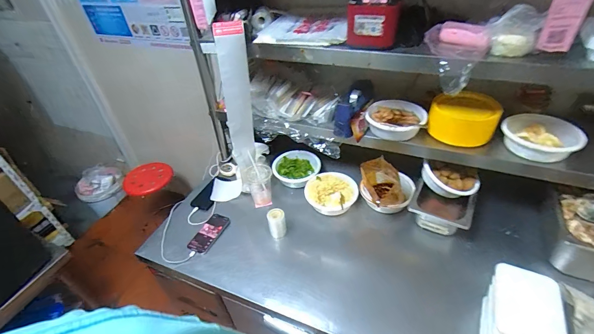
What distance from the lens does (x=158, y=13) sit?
1304 mm

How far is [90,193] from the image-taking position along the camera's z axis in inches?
84.37

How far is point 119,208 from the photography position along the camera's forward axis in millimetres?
2153

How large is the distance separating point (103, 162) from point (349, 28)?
7.103 ft

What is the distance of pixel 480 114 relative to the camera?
0.814m

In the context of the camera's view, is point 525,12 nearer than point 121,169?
Yes

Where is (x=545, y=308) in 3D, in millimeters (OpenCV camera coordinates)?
(478, 272, 595)

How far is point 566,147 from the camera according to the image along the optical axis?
2.414 feet

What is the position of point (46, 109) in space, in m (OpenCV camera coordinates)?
(-1.661, -0.385, 2.053)

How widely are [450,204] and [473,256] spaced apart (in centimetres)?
15.8

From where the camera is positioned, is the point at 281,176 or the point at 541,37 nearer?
the point at 541,37

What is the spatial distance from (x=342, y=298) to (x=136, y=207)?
177.7 cm

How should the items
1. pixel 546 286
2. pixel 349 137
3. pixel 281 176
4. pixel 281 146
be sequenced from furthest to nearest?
pixel 281 146 → pixel 281 176 → pixel 349 137 → pixel 546 286

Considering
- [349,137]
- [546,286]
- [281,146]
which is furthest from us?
[281,146]

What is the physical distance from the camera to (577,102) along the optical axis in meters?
0.896

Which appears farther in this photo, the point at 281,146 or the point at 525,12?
the point at 281,146

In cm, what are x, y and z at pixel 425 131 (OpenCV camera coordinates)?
(36.7, -10.1, 88.1)

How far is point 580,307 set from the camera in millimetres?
696

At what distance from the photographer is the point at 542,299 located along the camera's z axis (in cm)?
60.8

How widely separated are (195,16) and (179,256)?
0.690 meters

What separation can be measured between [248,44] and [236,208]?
524mm

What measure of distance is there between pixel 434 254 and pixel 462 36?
60.5 centimetres

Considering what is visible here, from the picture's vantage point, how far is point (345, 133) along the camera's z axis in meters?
0.919
